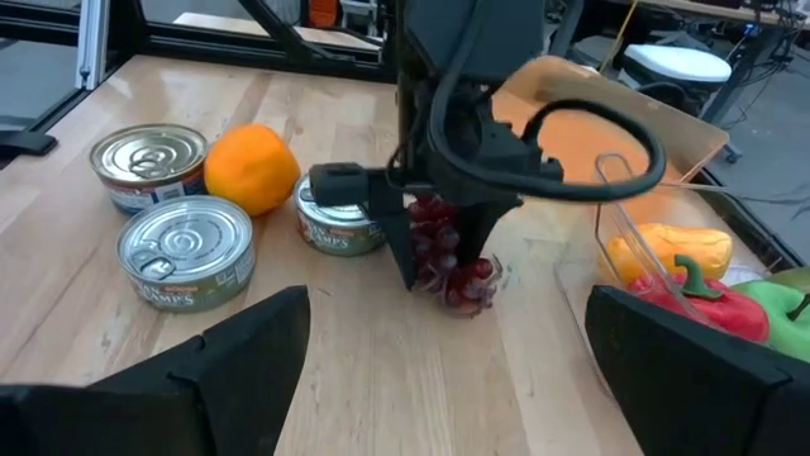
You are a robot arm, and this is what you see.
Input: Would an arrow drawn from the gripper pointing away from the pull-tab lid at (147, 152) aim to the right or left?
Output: right
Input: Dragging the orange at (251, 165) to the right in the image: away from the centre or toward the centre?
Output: toward the centre
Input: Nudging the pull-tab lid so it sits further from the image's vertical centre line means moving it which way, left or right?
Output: left
